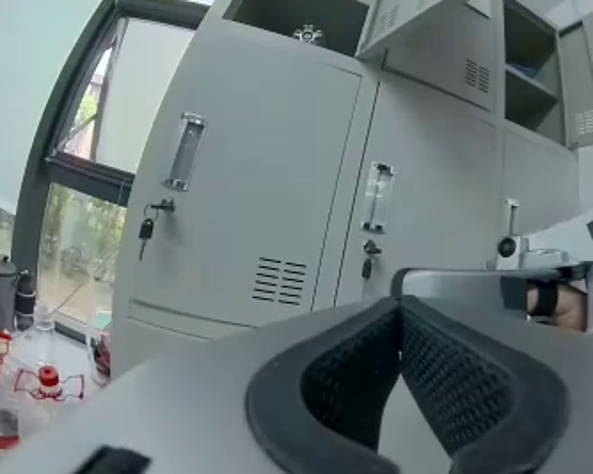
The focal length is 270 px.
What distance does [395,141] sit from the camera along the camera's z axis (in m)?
0.40

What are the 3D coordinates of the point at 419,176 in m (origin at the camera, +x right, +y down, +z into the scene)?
(0.203, -0.098, 0.410)

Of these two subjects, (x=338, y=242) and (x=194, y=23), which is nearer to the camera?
(x=338, y=242)

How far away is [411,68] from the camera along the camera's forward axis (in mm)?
394

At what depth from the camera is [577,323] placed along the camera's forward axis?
114mm

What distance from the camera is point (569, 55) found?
0.38 metres

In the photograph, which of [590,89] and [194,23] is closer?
[590,89]

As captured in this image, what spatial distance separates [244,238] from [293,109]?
209 millimetres

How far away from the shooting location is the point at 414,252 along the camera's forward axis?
419mm

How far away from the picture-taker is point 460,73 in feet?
1.30

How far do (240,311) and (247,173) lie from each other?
7.87 inches

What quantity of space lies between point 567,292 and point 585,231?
51 mm

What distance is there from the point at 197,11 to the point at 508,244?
153.0 cm

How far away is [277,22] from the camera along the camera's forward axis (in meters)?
0.59

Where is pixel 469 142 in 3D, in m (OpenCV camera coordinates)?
(0.318, -0.172, 0.408)

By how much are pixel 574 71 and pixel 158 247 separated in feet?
3.44

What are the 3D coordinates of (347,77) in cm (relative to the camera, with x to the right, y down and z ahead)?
(7.0, -26.6, 39.5)

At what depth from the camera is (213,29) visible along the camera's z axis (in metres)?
0.39

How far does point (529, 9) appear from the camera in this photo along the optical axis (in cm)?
38.2

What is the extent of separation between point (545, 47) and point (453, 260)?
2.637 ft

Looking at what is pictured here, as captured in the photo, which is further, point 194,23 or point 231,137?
point 194,23
